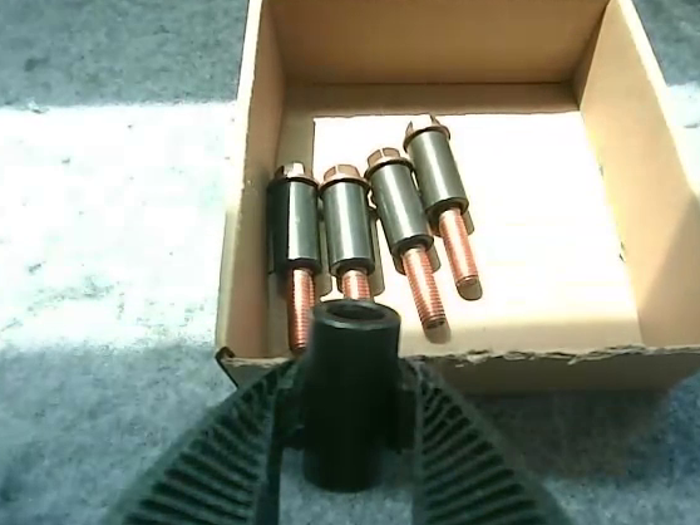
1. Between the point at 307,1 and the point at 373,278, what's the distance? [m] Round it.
Roughly 0.11 meters.
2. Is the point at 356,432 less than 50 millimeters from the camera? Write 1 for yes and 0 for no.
0
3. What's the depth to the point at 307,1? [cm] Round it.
Roughly 23 centimeters.
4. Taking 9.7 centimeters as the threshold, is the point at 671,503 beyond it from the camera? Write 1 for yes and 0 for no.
1
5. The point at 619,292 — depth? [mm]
Roughly 214 millimeters.
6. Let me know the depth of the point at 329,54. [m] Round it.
Roughly 0.25 meters.
